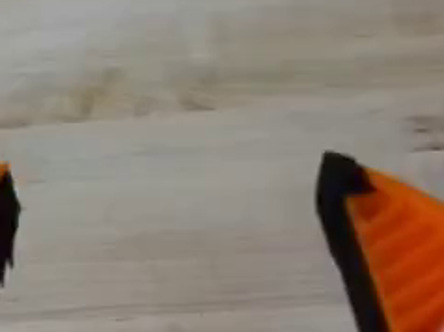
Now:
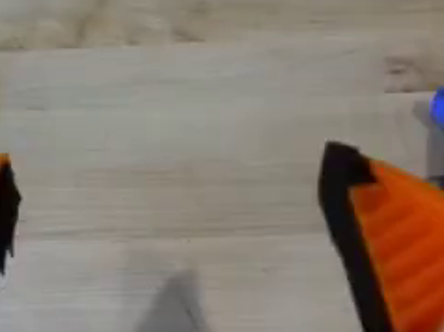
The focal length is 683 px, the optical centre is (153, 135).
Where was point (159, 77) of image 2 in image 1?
[168, 146]
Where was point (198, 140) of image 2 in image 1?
[211, 208]
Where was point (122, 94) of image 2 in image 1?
[128, 164]
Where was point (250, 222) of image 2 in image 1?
[272, 294]
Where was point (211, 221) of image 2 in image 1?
[227, 293]
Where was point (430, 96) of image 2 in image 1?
out of view
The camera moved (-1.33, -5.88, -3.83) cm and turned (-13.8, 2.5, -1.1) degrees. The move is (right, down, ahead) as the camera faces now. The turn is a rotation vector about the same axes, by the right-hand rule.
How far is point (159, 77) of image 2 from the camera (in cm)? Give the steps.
Same point in image 1: (168, 146)
Lens distortion: small
With the camera's turn undone = (168, 146) rotated by (13.8, -2.5, 1.1) degrees = (139, -21)
Disparity in y = -21 - 77 = -98 px
Pixels from centre = -21 - 135 = -156 px
Depth = (focal length · move down - pixels from centre · move ahead) / disparity = (683 · (-5.88) - (-156) · (-3.83)) / (-98) = (-4016.04 - 597.48) / (-98) = -4613.52 / (-98) = 47.1 cm
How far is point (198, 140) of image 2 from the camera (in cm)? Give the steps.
Same point in image 1: (211, 208)
Lens distortion: small
With the camera's turn undone = (211, 208) rotated by (13.8, -2.5, 1.1) degrees = (181, 43)
Disparity in y = 43 - 140 = -97 px
Pixels from centre = 43 - 135 = -92 px
Depth = (focal length · move down - pixels from centre · move ahead) / disparity = (683 · (-5.88) - (-92) · (-3.83)) / (-97) = (-4016.04 - 352.36) / (-97) = -4368.4 / (-97) = 45.0 cm
